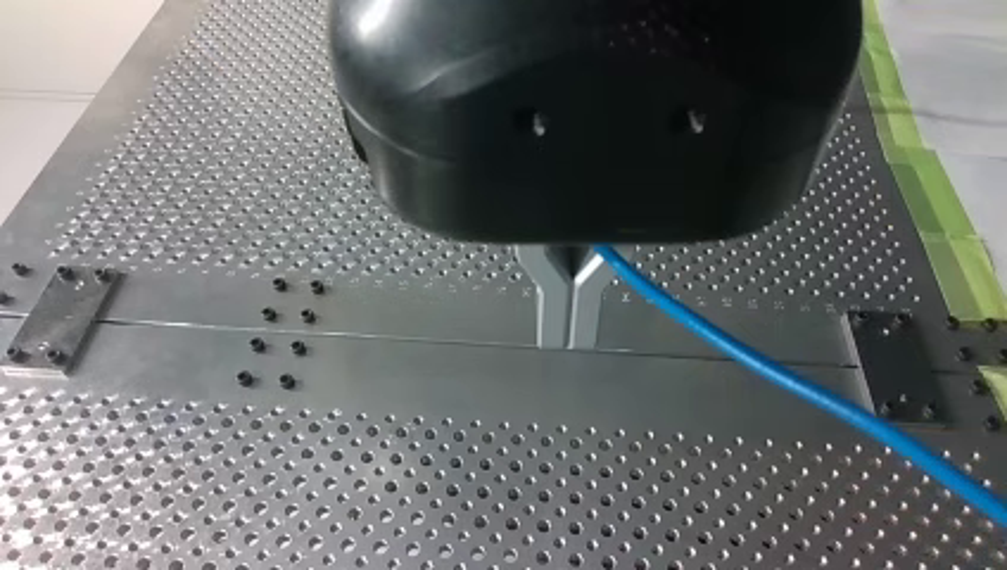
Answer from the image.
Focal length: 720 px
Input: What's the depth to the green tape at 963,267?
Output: 601 mm
